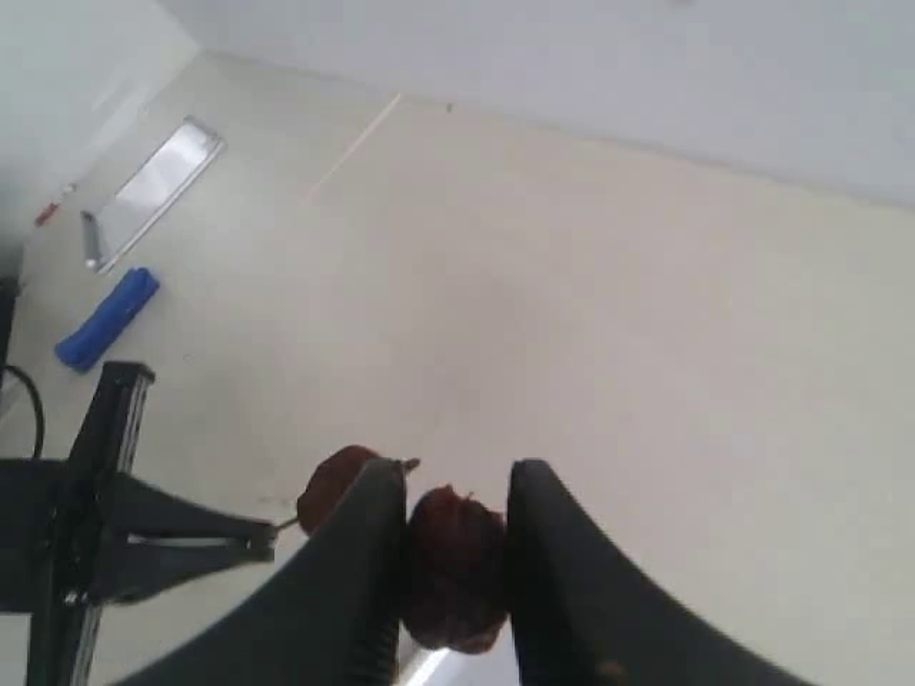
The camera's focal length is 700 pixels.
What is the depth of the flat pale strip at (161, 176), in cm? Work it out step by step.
True size ~ 28.9 cm
Edges: (86, 252), (207, 131)
Size in pixels = sqrt((207 - 86)**2 + (252 - 131)**2) = 171 px
Distance from the camera = focal length * true size / size in pixels = 700 * 28.9 / 171 = 118.3 cm
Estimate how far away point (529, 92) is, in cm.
54.8
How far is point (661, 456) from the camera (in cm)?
34.0
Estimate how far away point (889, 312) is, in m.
0.325
